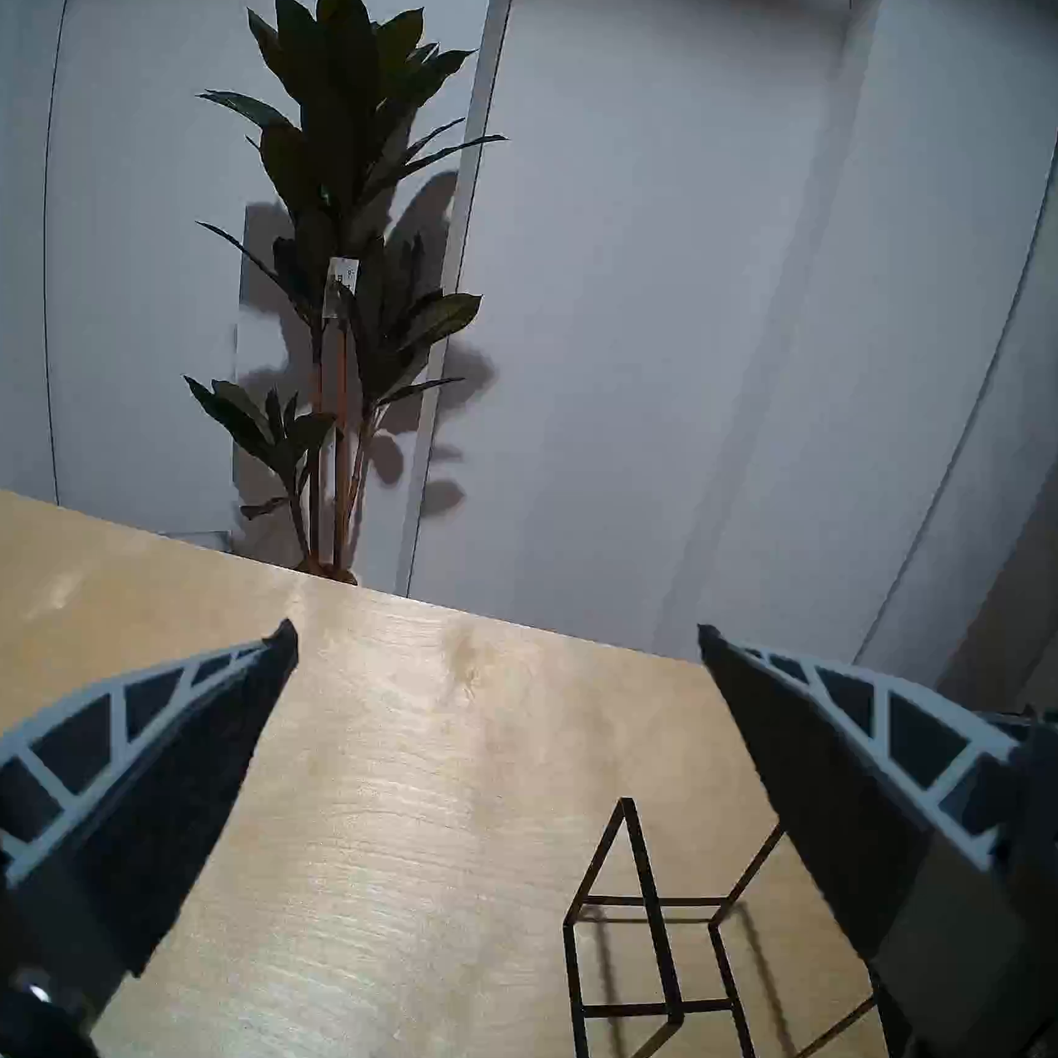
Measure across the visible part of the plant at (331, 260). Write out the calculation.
Physical size ≈ 107.2 cm
Edge pixels: (296, 528), (365, 9)
Size in the image = √((365 − 296)² + (528 − 9)²) = 524 px
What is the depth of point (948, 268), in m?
1.202
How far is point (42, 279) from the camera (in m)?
1.638
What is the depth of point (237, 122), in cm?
143.1
